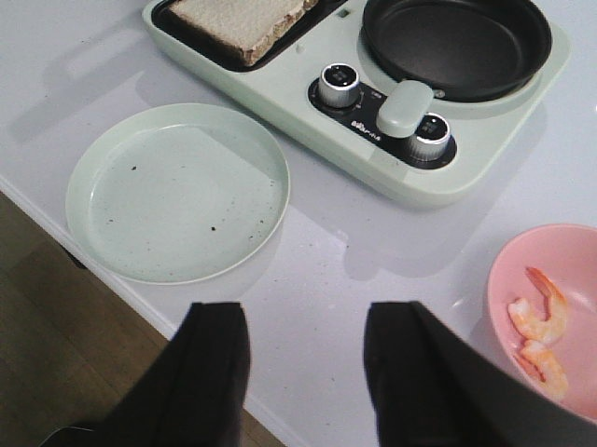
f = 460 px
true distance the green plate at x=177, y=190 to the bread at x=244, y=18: 17 centimeters
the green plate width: 18 centimeters
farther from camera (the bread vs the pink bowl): The bread
